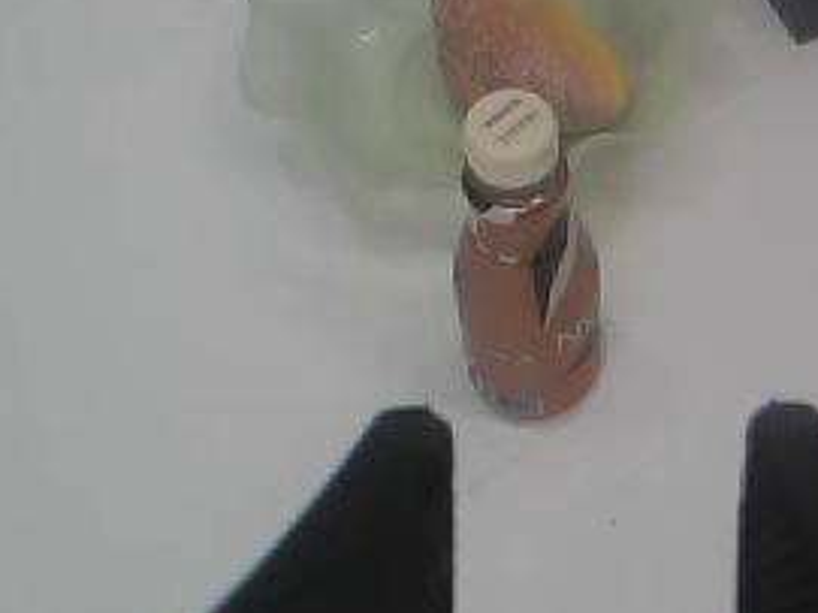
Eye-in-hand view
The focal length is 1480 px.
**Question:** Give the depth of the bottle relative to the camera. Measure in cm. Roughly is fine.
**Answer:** about 54 cm

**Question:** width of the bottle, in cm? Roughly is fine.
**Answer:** about 5 cm

